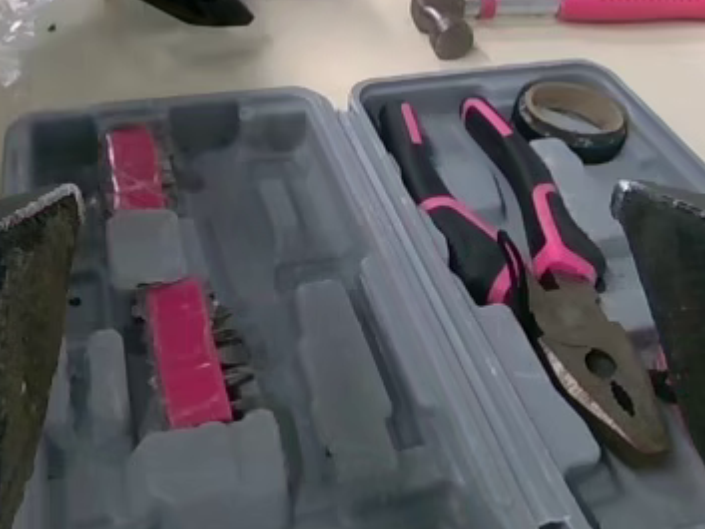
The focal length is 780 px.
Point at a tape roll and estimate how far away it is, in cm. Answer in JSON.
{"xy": [546, 110], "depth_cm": 30.2}
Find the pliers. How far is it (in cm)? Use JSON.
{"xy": [590, 360], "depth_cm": 21.7}
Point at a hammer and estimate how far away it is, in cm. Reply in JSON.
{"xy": [440, 10], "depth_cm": 37.1}
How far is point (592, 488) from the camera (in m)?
0.192
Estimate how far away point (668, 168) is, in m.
0.284
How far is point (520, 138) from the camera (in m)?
0.288
